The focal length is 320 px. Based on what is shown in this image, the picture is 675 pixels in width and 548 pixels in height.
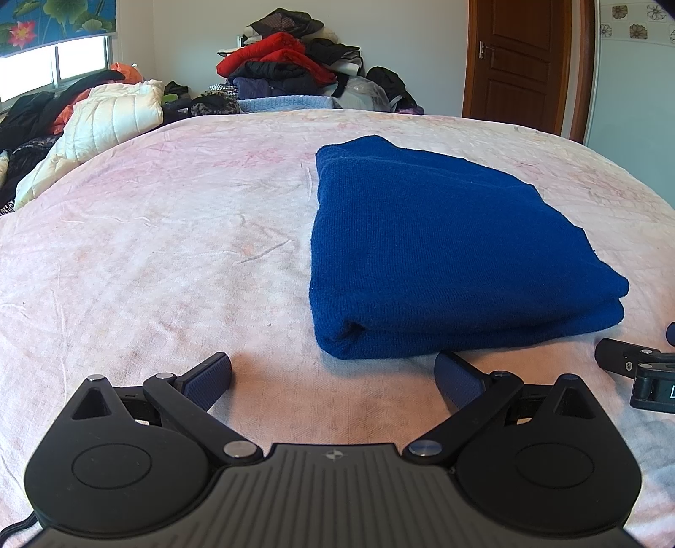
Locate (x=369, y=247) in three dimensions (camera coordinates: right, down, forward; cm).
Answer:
(1.8, -1.6, 15.6)

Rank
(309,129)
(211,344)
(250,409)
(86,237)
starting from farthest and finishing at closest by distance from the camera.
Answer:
(309,129) > (86,237) > (211,344) > (250,409)

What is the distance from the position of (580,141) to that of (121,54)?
313.4 centimetres

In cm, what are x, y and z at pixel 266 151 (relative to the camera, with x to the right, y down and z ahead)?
(-8.8, -17.4, 39.6)

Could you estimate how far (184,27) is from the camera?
180.1 centimetres

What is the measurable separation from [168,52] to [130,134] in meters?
2.311

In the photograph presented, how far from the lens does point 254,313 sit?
15.2 cm

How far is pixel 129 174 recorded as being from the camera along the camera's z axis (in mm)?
367

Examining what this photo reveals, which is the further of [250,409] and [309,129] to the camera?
[309,129]

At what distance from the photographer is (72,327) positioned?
5.38 inches

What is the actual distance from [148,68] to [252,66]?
4.646 ft

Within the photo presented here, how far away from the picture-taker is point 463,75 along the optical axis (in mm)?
1833

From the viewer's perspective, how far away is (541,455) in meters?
0.048

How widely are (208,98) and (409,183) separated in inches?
31.34

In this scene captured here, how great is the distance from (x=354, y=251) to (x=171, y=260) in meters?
0.120

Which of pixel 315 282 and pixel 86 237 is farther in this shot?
pixel 86 237

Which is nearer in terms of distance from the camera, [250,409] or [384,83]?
[250,409]

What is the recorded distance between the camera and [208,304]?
0.156 metres

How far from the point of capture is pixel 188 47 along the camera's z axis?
6.302 ft

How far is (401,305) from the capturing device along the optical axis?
0.122m

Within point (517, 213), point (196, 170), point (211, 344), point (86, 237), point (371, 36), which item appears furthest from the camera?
point (371, 36)

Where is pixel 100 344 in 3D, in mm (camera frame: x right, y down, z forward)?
(-120, 33, 129)
